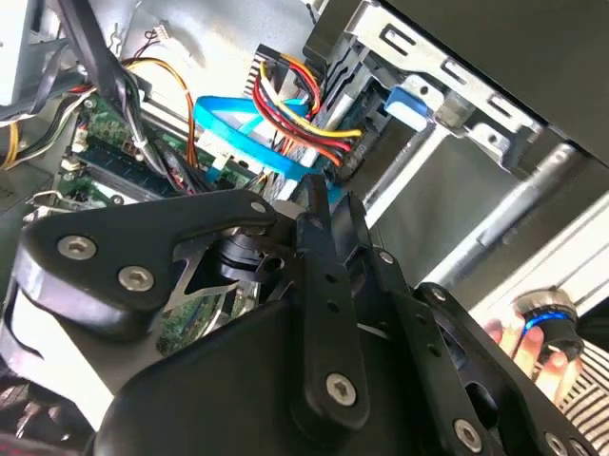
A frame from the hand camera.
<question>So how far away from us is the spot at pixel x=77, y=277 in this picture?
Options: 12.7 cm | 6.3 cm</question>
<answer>6.3 cm</answer>
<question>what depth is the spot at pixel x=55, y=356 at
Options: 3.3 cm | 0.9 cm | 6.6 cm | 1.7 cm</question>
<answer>6.6 cm</answer>
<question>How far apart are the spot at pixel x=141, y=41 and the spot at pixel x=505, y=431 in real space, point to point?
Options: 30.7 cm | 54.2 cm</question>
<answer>30.7 cm</answer>
